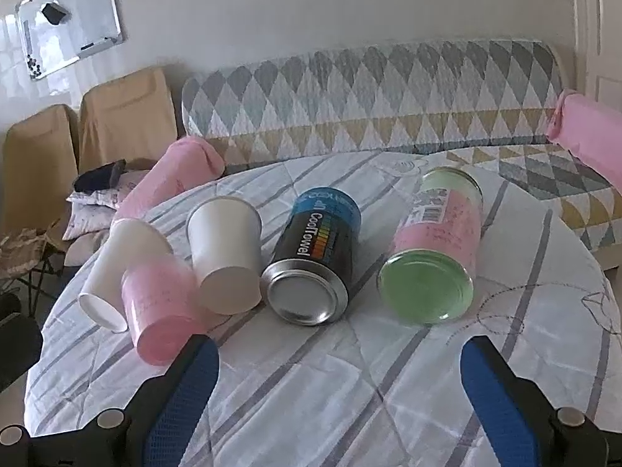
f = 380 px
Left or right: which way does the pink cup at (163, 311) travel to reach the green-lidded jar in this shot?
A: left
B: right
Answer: B: right
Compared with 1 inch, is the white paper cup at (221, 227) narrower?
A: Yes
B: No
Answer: B: No
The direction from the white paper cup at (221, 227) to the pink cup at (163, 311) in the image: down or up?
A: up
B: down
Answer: B: down
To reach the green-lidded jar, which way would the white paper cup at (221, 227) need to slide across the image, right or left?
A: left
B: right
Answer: B: right
